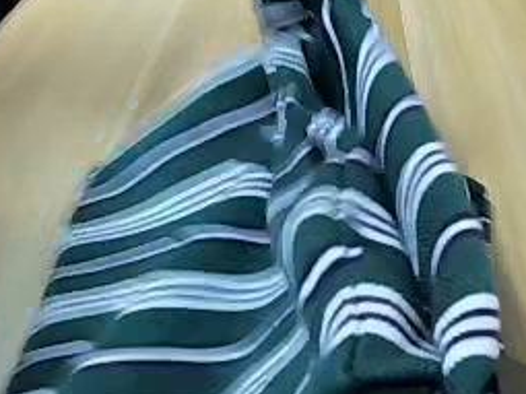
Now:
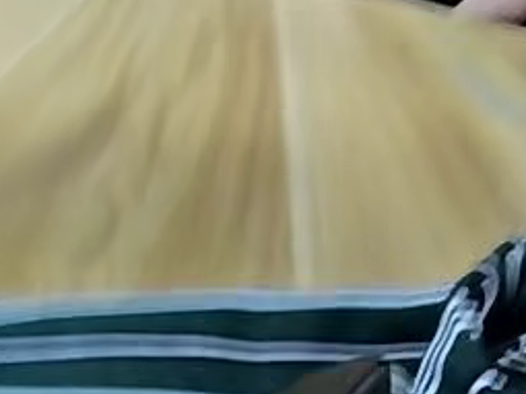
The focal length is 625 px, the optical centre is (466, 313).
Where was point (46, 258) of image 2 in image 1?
hidden
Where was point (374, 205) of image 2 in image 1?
[479, 61]
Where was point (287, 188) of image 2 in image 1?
[407, 55]
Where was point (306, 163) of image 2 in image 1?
[420, 33]
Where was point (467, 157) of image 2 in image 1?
out of view
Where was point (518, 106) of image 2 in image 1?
out of view
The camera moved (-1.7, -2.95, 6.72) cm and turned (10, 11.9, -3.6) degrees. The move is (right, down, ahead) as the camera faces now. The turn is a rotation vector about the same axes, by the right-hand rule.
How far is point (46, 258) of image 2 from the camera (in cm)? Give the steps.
In image 1: hidden, so can't triangulate
Depth ≈ 21.4 cm
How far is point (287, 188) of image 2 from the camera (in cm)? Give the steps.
In image 1: (407, 55)
Lens distortion: small
With the camera's turn undone = (407, 55) rotated by (-10, -11.9, 3.6) degrees = (291, 161)
Shift in y = 161 − 188 = -27 px
Pixels from centre = 161 − 313 = -152 px
Depth = (focal length × move down − pixels from centre × move ahead) / shift = (625 × (-2.95) − (-152) × 6.72) / (-27) = (-1843.75 − (-1021.44)) / (-27) = -822.31 / (-27) = 30.5 cm
